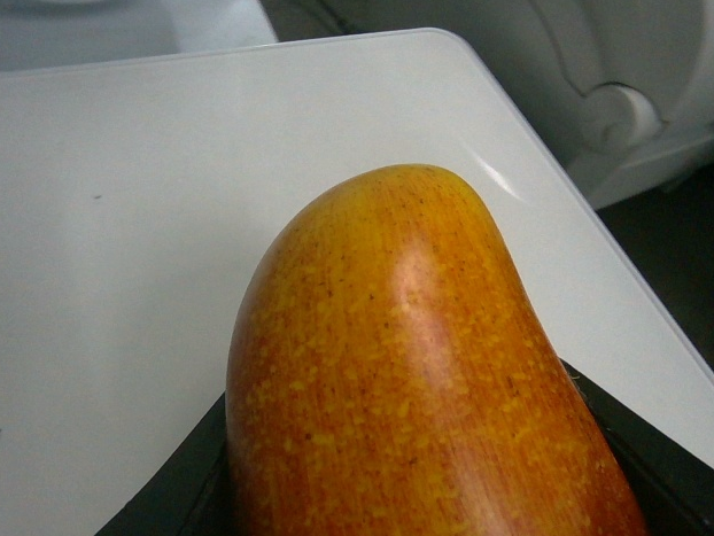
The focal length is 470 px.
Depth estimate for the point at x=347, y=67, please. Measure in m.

roughly 0.217 meters

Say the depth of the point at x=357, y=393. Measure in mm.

roughly 59 millimeters

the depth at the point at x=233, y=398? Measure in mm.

roughly 68 millimeters

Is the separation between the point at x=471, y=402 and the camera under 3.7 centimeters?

no

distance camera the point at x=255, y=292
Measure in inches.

roughly 3.0 inches

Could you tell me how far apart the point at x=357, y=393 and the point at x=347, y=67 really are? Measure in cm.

roughly 19.2 centimeters

